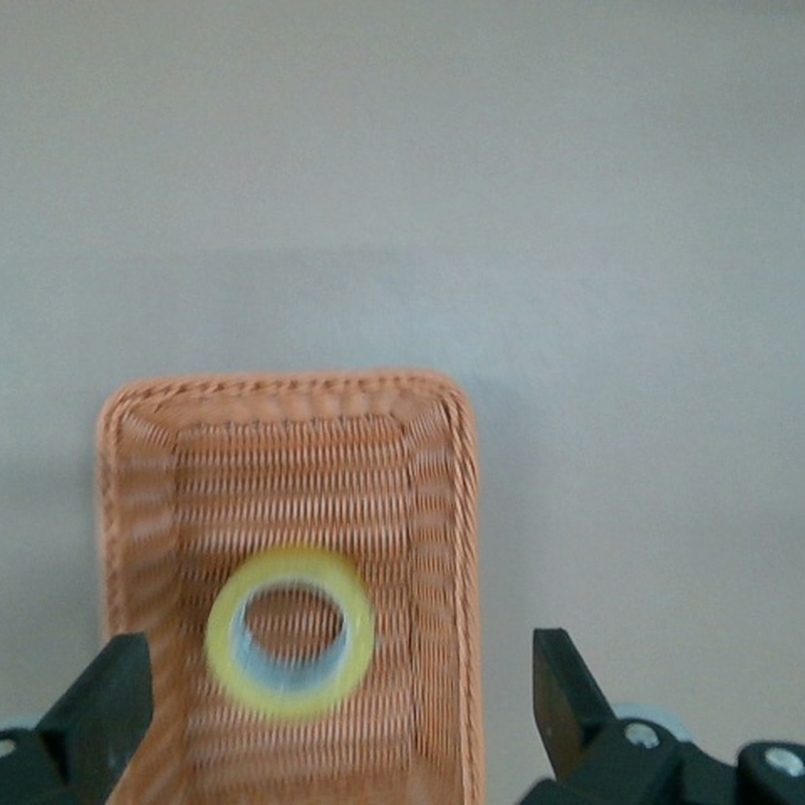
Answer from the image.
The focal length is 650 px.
To spot the basket seen at (222, 470) near the end of an edge-to-edge sweep of the photo, should the sweep begin at the right or left edge? right
If you stood in front of the camera looking at it, would the tape be on your left? no
If every pixel's y were replaced by height minus y, which side would the tape land on, right or left? left
